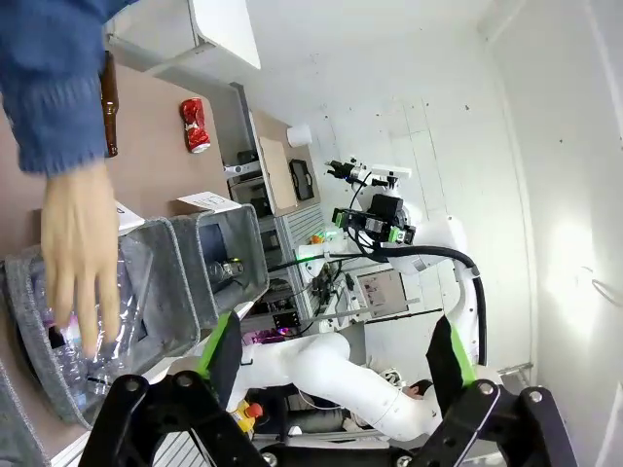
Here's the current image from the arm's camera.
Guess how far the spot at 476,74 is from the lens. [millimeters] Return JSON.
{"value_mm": 2399}
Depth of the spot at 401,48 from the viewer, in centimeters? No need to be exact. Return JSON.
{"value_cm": 243}
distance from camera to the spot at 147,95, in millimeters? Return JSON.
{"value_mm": 608}
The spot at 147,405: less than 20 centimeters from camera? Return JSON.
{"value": true}
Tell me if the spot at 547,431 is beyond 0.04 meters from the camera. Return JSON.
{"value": true}
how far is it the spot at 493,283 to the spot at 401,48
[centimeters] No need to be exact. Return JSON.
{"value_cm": 214}
